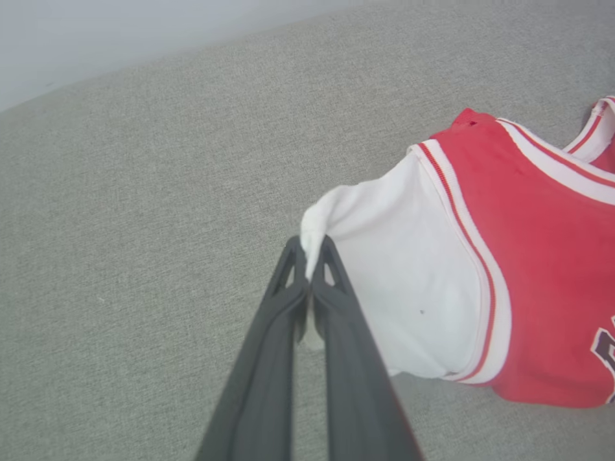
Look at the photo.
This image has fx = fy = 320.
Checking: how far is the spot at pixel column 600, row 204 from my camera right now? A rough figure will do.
Looks like 20 centimetres.
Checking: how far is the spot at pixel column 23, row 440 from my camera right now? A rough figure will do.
Looks like 21 centimetres.
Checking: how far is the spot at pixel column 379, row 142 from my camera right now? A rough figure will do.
Looks like 26 centimetres.
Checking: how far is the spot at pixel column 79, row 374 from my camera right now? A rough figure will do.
Looks like 22 centimetres.
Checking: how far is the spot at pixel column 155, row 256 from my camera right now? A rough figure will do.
Looks like 24 centimetres.
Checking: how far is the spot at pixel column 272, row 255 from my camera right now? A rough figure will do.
Looks like 23 centimetres.
